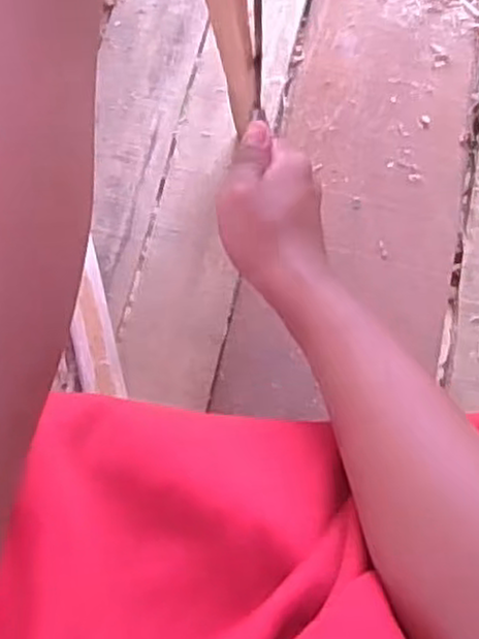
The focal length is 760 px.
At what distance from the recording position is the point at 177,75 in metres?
0.689

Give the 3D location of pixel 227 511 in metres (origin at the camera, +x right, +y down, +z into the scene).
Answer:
(-0.007, 0.101, 0.417)

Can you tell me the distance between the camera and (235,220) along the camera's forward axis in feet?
1.578

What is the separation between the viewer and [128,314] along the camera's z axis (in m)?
0.633

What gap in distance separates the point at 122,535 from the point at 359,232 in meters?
0.368

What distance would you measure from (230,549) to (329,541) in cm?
5.4

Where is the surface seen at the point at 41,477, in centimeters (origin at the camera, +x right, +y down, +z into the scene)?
(-9.7, 7.6, 38.0)

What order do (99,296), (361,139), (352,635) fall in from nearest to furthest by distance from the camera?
(352,635) < (99,296) < (361,139)

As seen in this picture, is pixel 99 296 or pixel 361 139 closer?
pixel 99 296

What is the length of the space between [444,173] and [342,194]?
3.70 inches

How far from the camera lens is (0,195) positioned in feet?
0.576

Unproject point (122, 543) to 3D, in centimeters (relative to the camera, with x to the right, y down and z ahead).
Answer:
(-5.9, 11.0, 39.0)

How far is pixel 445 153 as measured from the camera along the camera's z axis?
682mm

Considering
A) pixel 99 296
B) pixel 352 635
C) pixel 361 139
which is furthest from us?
pixel 361 139

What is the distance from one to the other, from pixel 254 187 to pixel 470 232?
0.864 feet

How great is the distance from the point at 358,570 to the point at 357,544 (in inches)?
0.62

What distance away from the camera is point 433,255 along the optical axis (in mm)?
658

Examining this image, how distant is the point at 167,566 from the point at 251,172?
0.793 ft

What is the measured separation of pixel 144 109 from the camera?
67.9 cm

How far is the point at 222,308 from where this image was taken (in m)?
0.630

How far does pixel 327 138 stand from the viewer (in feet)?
2.245
